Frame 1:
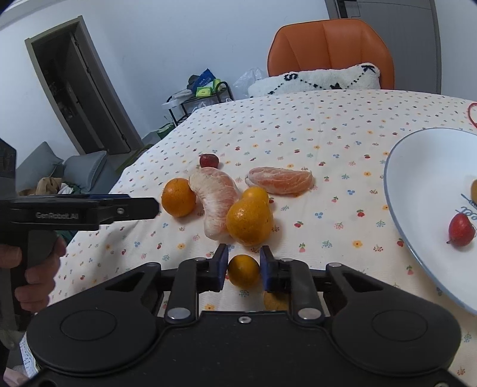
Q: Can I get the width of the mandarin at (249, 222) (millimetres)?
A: 38 mm.
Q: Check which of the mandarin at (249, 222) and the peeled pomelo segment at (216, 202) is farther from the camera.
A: The peeled pomelo segment.
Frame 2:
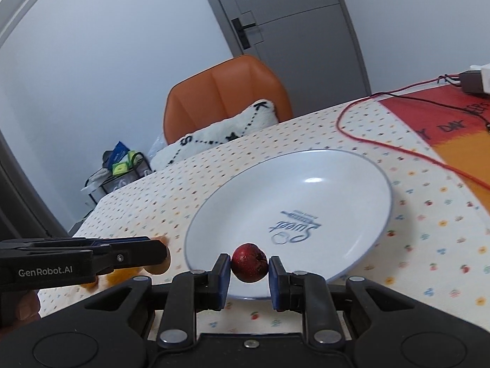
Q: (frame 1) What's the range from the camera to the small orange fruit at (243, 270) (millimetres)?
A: 123 mm.
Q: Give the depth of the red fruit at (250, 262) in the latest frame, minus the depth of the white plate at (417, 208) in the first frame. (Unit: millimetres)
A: -22 mm.
